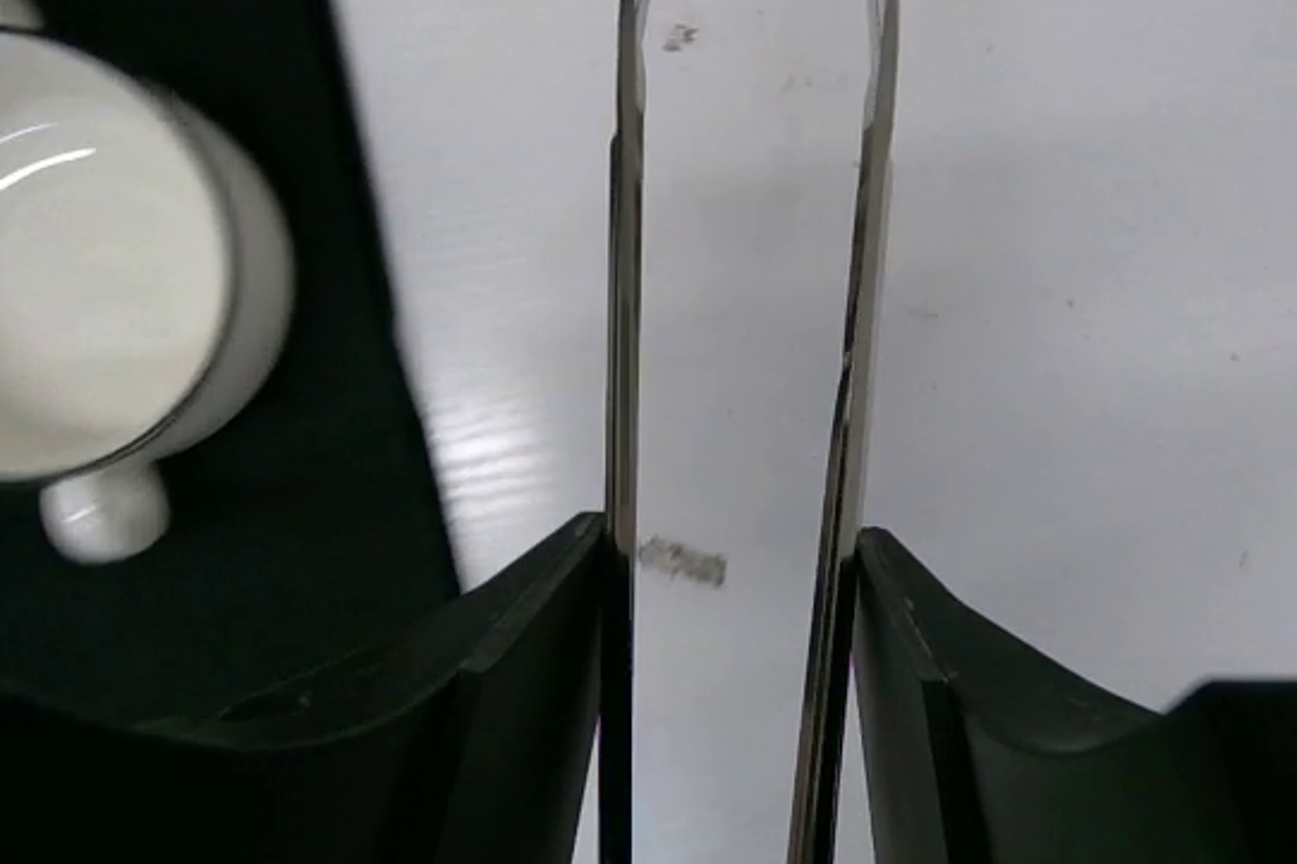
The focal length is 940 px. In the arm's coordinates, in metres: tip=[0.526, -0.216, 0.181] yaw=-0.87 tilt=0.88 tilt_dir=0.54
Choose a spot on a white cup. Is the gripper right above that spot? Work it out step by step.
White cup: at (147, 250)
Going straight down, the gripper lands at: (659, 482)
Offset right in the image ~ -0.145 m
Offset up in the image ~ 0.066 m
Image right, in the arm's axes = (cos(yaw), sin(yaw)) = (cos(-0.87), sin(-0.87)) = (0.645, -0.764)
Image up, in the arm's axes = (-sin(yaw), cos(yaw)) = (0.764, 0.645)
Move = offset right * image right + offset up * image up = -0.145 * (0.645, -0.764) + 0.066 * (0.764, 0.645) = (-0.043, 0.153) m
New position = tip + move = (0.526, -0.216) + (-0.043, 0.153) = (0.483, -0.063) m
Length of the move = sqrt((-0.043)**2 + 0.153**2) = 0.159 m
Lined up (within 0.02 m)? 0.159 >= 0.02, so no
